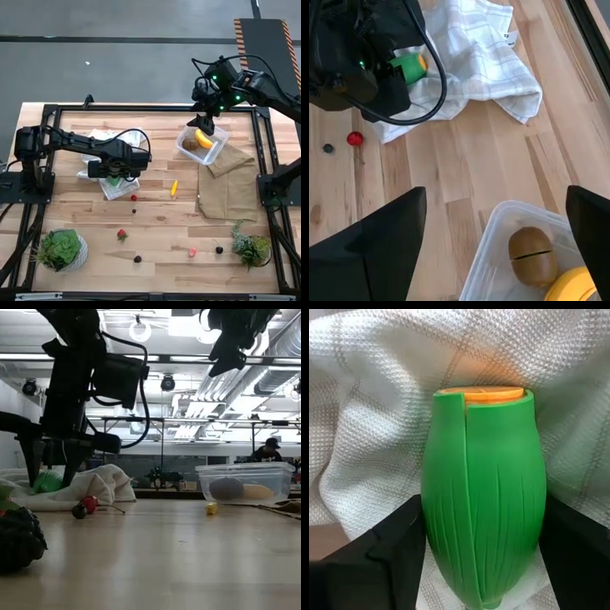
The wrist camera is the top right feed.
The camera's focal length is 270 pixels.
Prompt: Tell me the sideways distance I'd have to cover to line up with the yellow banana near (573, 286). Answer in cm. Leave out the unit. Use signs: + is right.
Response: 10.1

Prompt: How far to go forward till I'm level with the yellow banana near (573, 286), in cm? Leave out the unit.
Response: 13.4

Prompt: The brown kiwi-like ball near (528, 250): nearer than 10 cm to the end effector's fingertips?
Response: no

